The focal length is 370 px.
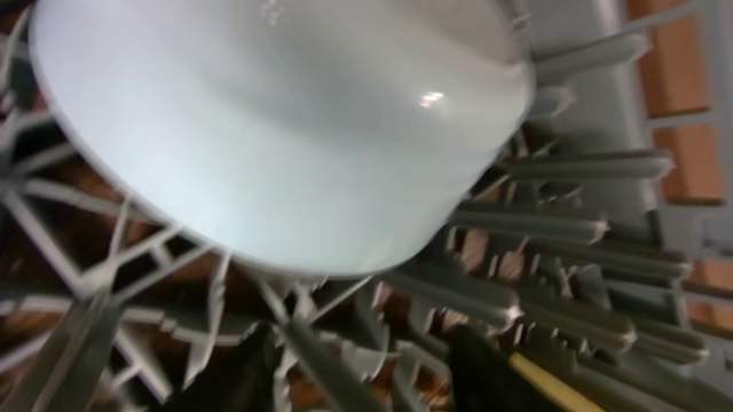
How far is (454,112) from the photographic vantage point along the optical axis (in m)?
0.07

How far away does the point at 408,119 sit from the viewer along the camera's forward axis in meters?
0.07

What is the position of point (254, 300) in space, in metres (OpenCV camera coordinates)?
(-0.047, 0.041, 0.160)

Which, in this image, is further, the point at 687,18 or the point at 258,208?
the point at 687,18

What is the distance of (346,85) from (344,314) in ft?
0.45

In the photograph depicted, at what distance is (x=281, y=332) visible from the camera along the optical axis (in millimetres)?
163

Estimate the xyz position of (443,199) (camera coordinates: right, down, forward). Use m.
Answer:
(0.020, -0.002, 0.092)

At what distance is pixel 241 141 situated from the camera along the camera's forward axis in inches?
2.59

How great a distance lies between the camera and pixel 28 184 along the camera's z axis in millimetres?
121

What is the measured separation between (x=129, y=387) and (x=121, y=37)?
0.435ft

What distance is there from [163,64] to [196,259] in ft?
0.34

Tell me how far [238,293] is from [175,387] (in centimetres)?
4.3

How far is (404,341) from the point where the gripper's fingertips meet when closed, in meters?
0.11

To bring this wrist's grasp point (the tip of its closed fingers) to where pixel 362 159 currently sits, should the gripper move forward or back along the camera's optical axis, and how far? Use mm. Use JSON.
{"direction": "back", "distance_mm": 22}

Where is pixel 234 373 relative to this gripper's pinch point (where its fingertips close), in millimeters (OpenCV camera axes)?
(-23, -5, -28)

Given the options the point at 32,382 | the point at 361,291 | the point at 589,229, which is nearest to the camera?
the point at 32,382

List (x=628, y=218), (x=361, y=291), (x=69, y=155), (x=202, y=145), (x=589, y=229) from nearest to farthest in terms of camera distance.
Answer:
(x=202, y=145), (x=69, y=155), (x=589, y=229), (x=361, y=291), (x=628, y=218)

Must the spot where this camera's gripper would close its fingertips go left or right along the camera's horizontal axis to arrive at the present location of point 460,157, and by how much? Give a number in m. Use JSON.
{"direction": "right", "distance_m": 0.022}

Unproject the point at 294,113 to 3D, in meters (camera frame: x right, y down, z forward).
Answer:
(-0.012, -0.016, 0.065)

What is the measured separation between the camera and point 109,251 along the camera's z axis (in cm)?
13.6

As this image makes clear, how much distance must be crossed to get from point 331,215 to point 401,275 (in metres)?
0.09

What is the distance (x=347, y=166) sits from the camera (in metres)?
0.07

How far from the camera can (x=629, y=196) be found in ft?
0.71

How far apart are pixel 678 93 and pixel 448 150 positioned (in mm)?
175

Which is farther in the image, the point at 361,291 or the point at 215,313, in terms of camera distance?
the point at 361,291

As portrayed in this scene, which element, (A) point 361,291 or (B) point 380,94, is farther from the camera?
(A) point 361,291

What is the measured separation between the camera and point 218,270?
151 millimetres
